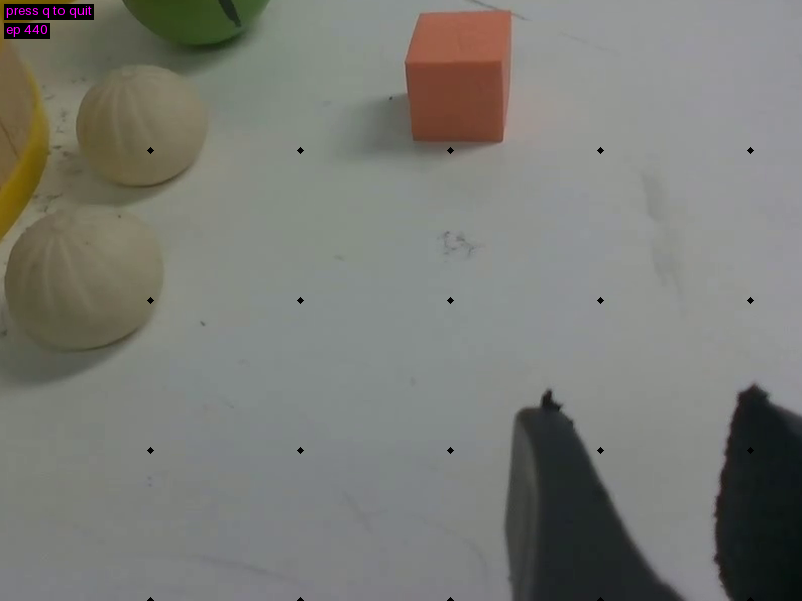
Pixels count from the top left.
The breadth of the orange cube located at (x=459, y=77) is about 3.6 cm.
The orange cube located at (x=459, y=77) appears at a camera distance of 32.4 cm.
